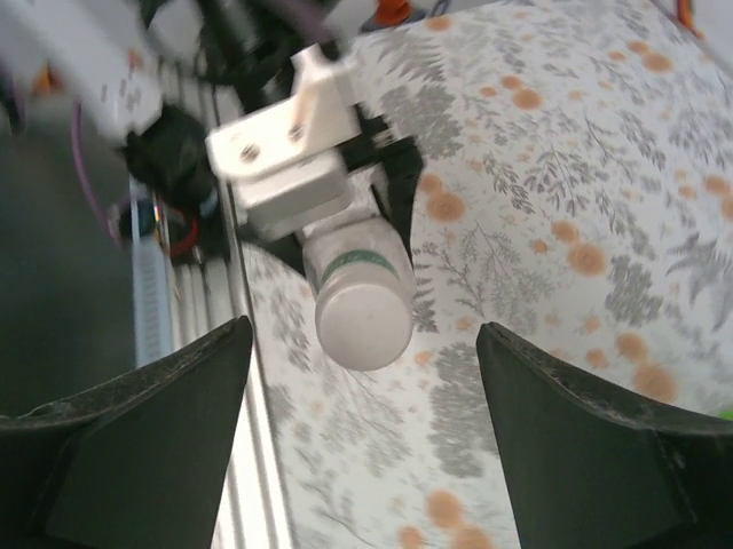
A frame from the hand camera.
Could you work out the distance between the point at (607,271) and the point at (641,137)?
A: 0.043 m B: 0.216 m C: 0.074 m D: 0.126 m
B
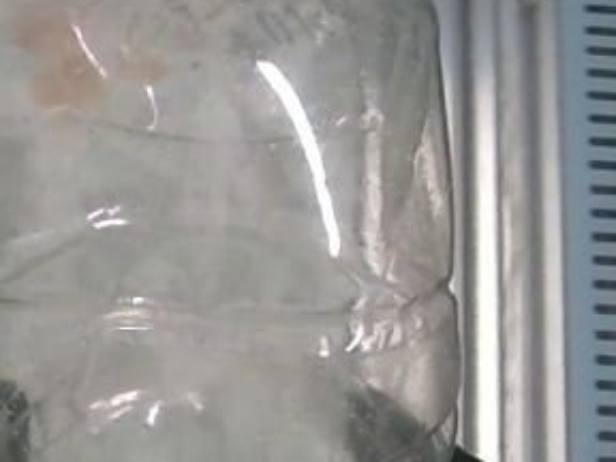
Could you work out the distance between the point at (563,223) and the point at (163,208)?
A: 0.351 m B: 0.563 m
A
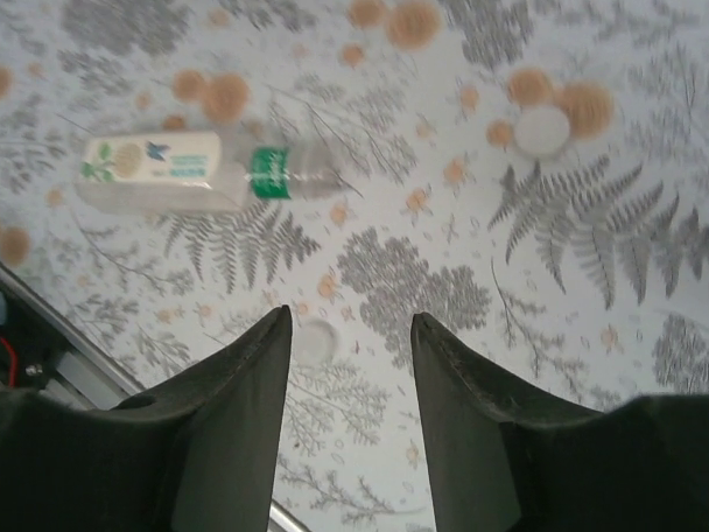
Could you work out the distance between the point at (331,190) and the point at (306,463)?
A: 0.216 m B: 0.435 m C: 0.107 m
A
